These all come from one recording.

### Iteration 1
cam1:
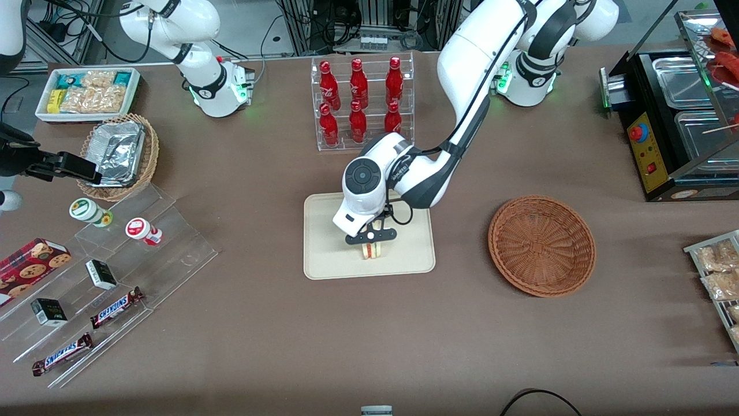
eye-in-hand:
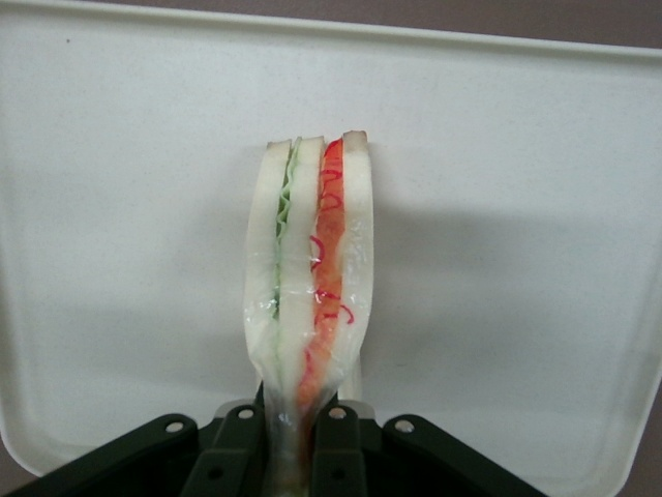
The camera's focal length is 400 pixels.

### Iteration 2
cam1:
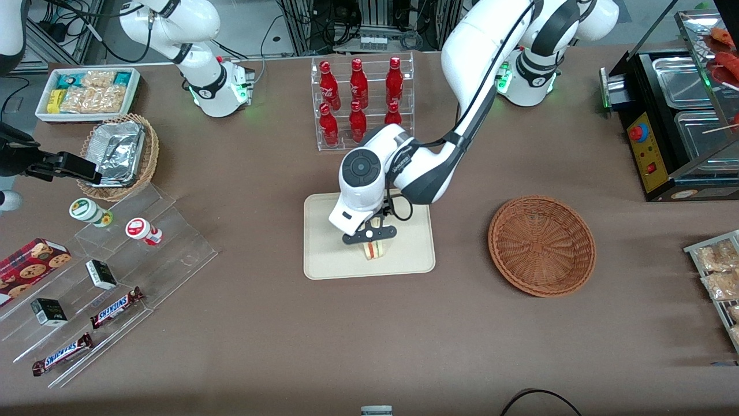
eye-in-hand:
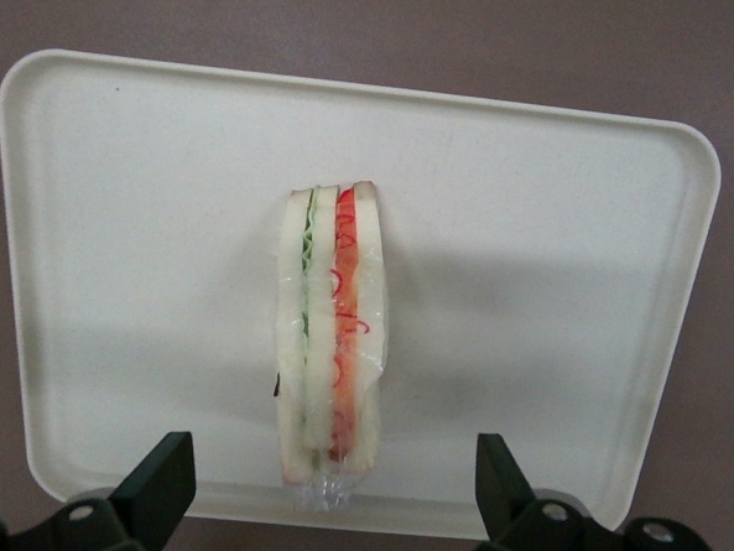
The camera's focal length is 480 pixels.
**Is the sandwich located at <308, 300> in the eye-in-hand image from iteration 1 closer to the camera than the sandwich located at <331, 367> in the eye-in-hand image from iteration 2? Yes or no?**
Yes

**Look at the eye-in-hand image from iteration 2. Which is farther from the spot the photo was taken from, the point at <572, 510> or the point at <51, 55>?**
The point at <51, 55>

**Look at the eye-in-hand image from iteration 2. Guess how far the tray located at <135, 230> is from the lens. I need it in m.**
Approx. 0.267 meters

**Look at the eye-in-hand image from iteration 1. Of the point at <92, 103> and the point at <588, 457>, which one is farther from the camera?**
The point at <588, 457>

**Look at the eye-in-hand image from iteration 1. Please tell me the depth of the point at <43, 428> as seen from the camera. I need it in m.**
Approx. 0.247 meters

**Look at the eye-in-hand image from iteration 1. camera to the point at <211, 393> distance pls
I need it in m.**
Approx. 0.240 meters

